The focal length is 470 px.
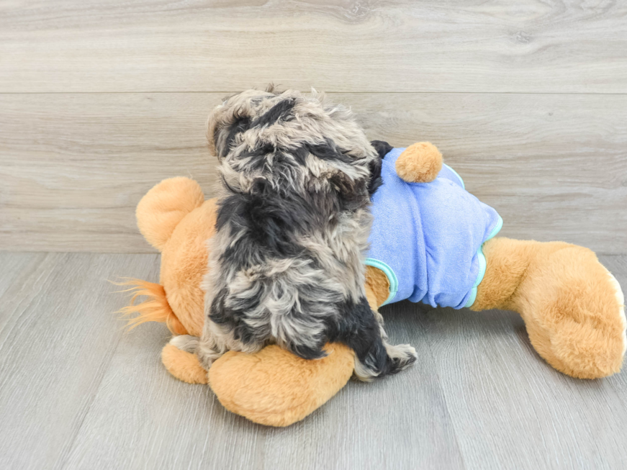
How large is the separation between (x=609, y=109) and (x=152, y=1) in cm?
86

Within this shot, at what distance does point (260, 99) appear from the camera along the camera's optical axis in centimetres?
65

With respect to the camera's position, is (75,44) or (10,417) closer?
(10,417)

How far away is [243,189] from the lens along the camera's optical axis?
60 cm

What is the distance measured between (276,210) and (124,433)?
38cm

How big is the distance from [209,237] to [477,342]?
488 millimetres

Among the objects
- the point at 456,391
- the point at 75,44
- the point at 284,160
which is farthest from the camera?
the point at 75,44

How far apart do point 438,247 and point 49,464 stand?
606 millimetres

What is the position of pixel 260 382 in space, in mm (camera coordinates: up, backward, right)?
(-191, -605, -69)

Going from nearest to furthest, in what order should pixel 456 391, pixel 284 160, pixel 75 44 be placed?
pixel 284 160
pixel 456 391
pixel 75 44

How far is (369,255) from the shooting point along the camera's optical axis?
26.2 inches

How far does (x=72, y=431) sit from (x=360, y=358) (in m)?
0.42

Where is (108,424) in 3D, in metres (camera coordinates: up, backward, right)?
(-0.27, -0.66, -0.29)

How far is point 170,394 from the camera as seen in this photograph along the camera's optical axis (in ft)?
2.32

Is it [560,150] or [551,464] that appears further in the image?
[560,150]

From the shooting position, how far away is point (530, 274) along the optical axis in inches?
29.9

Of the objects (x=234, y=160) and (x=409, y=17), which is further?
(x=409, y=17)

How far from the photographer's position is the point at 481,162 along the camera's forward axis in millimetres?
927

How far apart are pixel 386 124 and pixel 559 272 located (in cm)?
40

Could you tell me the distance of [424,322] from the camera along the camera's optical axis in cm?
86

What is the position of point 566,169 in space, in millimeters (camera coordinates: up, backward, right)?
(130, -938, 502)

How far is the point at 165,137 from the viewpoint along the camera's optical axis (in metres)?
0.91

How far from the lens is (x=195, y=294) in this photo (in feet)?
2.34
